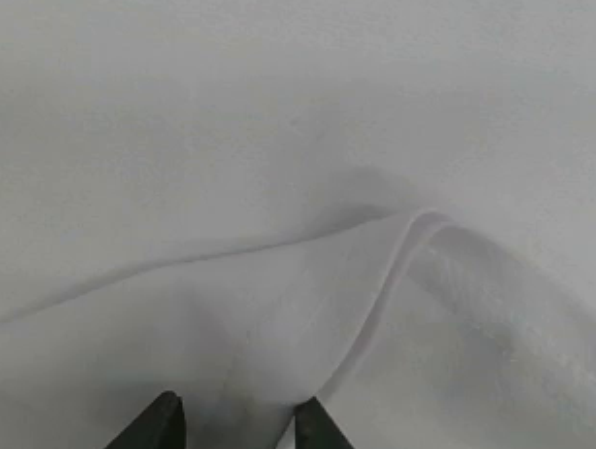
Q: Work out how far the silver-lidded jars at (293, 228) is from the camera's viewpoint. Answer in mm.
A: No silver-lidded jars in this image
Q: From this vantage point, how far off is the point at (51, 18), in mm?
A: About 147 millimeters
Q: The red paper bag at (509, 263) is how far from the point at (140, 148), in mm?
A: No red paper bag in this image
